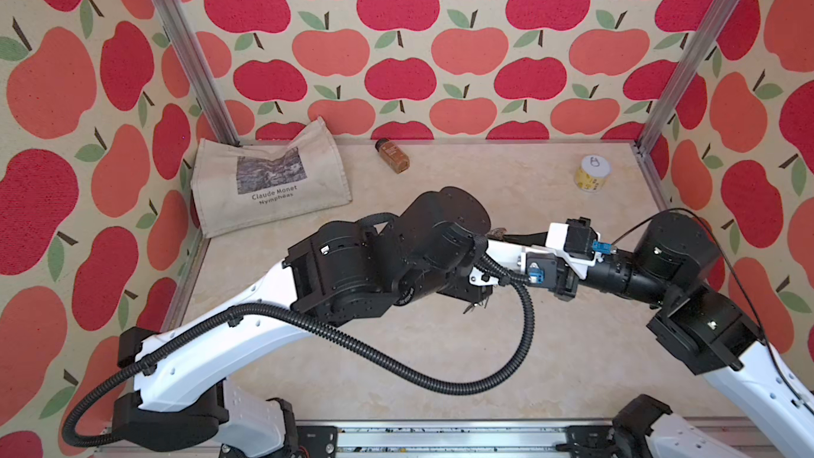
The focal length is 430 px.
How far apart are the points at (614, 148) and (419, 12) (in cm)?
67.2
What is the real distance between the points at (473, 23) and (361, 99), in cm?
35.6
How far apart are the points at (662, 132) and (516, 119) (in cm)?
40.1
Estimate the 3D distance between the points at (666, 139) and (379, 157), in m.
0.788
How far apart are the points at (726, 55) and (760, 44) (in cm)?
10.3
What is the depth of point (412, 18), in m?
1.011
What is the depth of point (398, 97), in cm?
117.4
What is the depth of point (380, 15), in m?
1.007
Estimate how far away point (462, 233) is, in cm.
36.5
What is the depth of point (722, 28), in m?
0.967
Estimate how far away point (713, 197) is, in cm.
98.5
